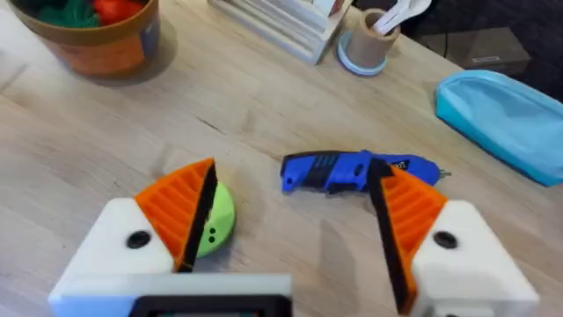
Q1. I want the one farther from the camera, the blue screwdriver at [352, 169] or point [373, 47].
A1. point [373, 47]

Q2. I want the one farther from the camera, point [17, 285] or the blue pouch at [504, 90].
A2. the blue pouch at [504, 90]

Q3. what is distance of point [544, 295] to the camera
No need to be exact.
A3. 41 cm

